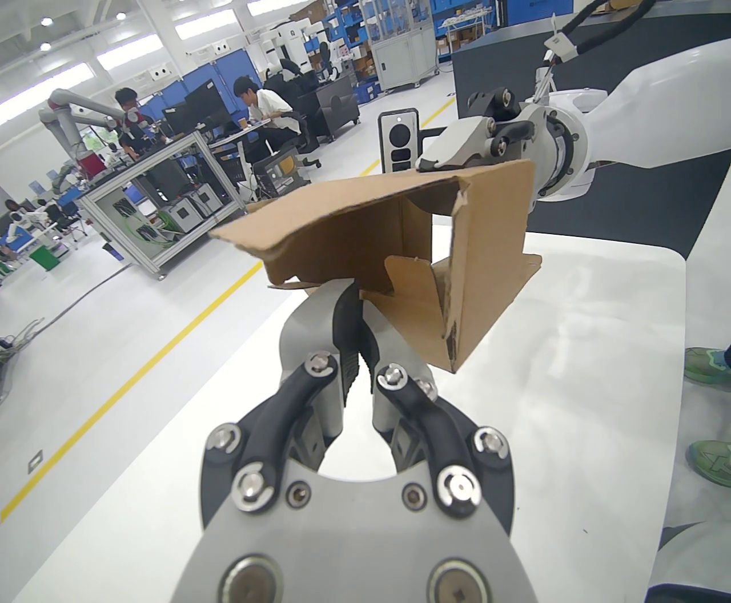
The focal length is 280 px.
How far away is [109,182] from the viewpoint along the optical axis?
2.096 meters

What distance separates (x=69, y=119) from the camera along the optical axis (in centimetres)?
204.5

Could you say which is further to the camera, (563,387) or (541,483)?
(563,387)

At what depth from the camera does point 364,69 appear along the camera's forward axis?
18.822ft

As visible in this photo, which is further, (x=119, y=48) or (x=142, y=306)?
(x=119, y=48)

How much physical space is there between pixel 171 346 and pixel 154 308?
2.211 ft

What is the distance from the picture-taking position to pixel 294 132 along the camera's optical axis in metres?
2.959

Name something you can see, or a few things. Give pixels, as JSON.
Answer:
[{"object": "carton", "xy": [485, 239]}]

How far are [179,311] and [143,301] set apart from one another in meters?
0.656

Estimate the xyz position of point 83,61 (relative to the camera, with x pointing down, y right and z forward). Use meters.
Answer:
(-4.924, -5.553, 4.761)

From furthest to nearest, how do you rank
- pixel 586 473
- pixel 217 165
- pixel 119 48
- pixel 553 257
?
pixel 119 48, pixel 217 165, pixel 553 257, pixel 586 473

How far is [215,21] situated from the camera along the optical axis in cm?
548.3

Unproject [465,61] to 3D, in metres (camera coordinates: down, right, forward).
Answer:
(-0.712, 0.322, 0.756)

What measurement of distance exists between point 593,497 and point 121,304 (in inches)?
130.55

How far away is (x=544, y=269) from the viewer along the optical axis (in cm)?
40.6

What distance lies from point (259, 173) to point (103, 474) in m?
2.569

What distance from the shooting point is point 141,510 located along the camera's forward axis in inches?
14.34

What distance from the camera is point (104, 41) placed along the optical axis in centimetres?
483.4
